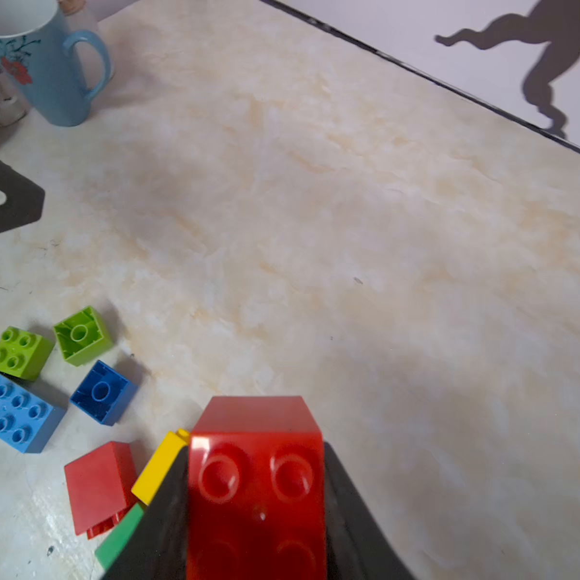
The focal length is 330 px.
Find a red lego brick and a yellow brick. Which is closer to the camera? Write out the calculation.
Red lego brick: at (257, 528), depth ≈ 7.4 cm
Yellow brick: at (151, 472), depth ≈ 20.5 cm
Comparison: 7.4 < 20.5
Closer to the camera: red lego brick
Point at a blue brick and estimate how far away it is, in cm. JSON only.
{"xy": [3, 407], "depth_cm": 23.6}
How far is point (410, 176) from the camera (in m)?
0.353
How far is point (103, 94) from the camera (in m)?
0.420
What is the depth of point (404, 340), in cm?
27.4
